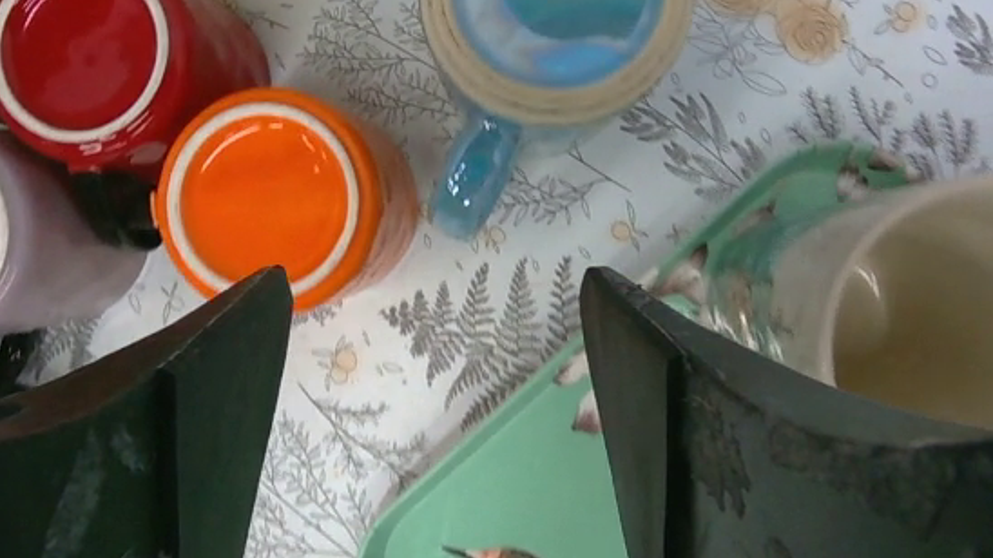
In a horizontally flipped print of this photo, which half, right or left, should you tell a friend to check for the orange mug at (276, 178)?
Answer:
right
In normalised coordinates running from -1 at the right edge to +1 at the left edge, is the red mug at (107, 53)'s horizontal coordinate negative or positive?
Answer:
positive
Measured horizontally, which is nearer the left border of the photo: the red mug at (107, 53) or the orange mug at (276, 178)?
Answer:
the red mug
